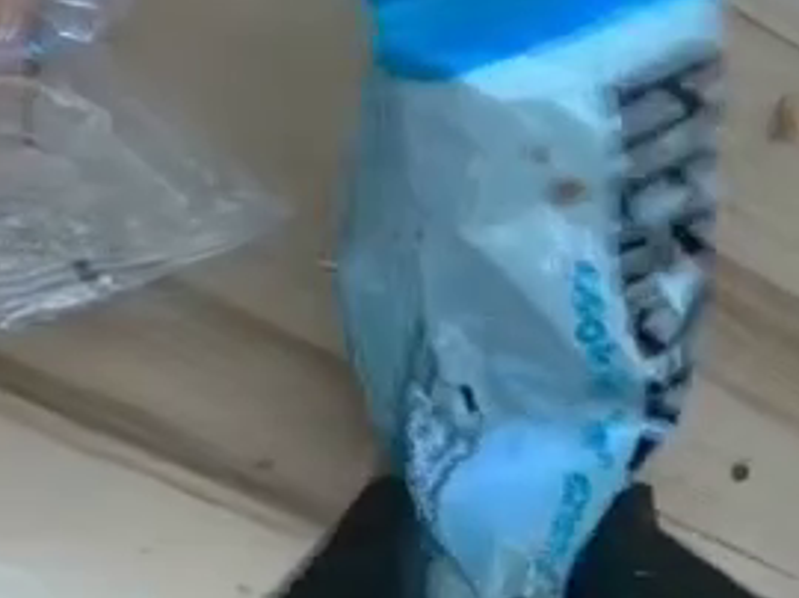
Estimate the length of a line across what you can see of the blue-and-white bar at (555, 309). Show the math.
Actual size ≈ 3.2 cm
Edges: (340, 301), (703, 316)
Size in the image = √((703 - 340)² + (316 - 301)²) = 363 px
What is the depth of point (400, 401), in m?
0.084
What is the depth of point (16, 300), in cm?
8.8
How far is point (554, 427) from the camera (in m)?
0.082
